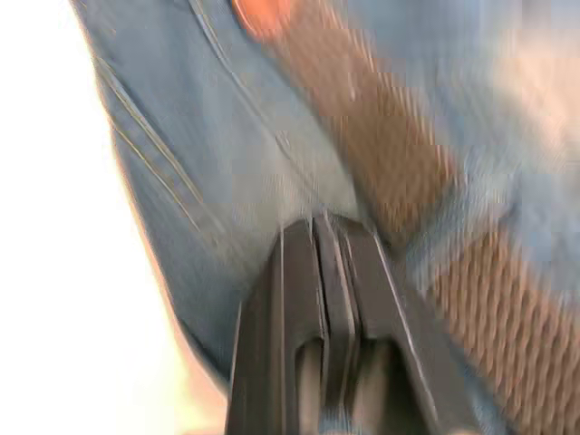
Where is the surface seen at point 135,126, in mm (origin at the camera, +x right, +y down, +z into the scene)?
(-44, -25, 101)

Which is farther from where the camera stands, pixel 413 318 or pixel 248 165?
pixel 248 165

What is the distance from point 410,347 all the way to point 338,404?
18 millimetres

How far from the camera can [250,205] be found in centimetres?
10.0

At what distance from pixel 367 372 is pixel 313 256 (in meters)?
0.022

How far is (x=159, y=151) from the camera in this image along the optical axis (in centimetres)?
10.4

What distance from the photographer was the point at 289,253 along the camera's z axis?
6.9cm

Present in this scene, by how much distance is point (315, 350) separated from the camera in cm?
5.7

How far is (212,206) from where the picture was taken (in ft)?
0.331

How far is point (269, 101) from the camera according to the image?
0.114 m

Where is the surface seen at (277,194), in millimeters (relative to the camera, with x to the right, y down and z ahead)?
(-3, -6, 102)

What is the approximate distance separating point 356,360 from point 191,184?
0.224 feet

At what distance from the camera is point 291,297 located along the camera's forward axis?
2.41 inches

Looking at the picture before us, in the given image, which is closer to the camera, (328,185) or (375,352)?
(375,352)

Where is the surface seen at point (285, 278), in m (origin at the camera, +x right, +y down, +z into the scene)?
(-0.001, 0.012, 0.064)

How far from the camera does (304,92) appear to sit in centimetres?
11.1

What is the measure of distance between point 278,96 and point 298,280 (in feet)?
0.232

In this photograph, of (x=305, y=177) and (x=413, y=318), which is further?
(x=305, y=177)

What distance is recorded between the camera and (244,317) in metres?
0.063
